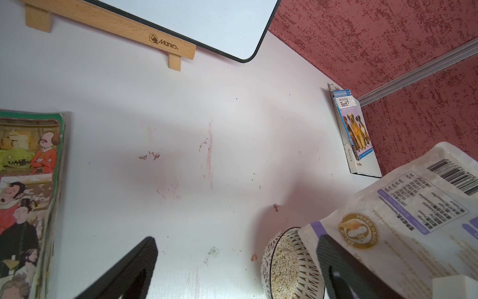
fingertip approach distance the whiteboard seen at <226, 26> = 9.9 in
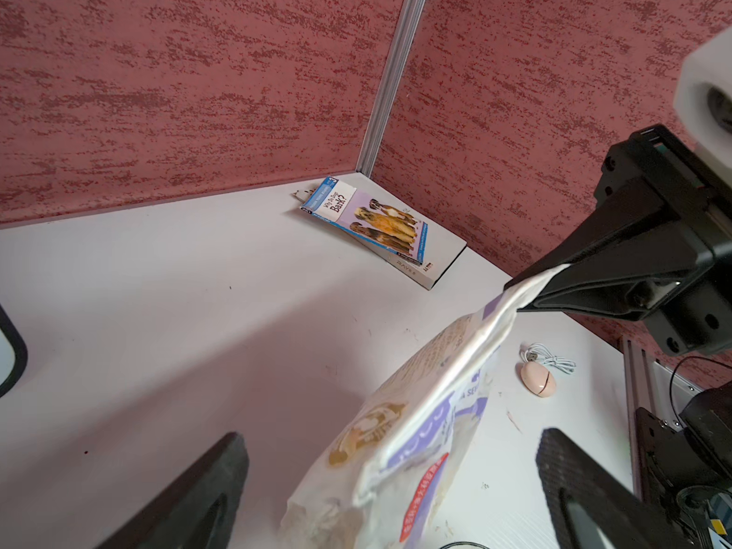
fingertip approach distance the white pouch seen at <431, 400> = 0.8 in
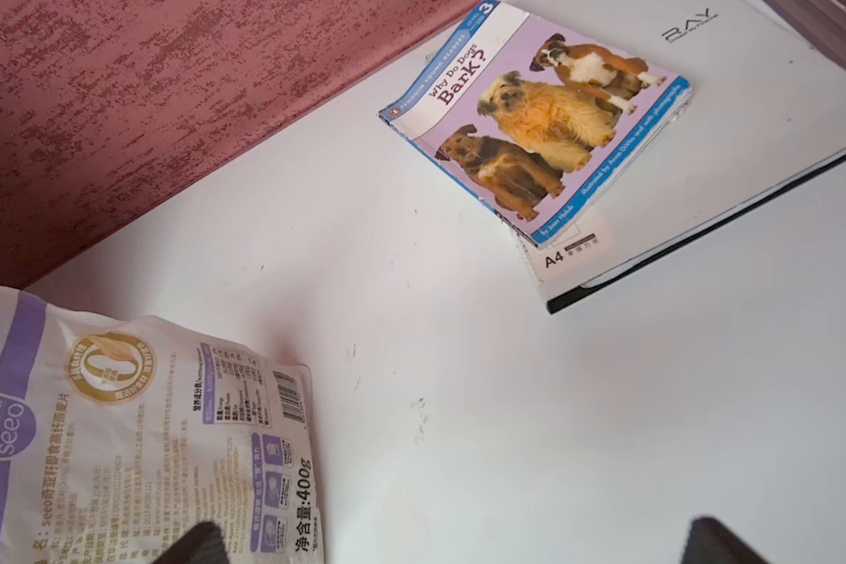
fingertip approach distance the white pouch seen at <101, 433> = 5.1 in
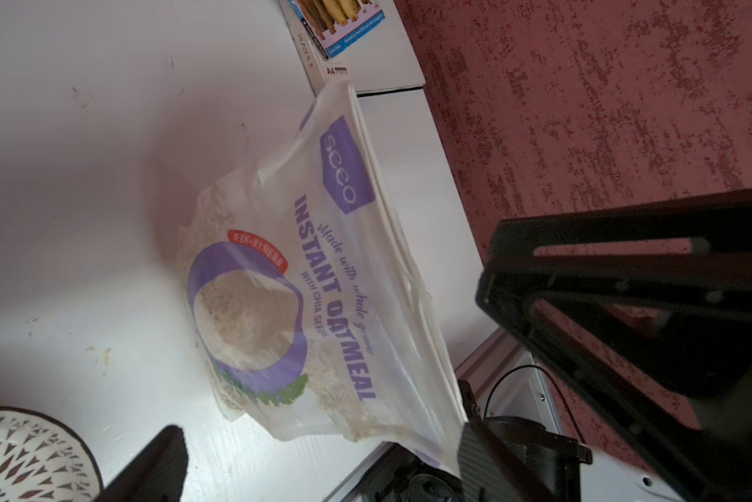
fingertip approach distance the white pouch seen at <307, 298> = 3.1 in
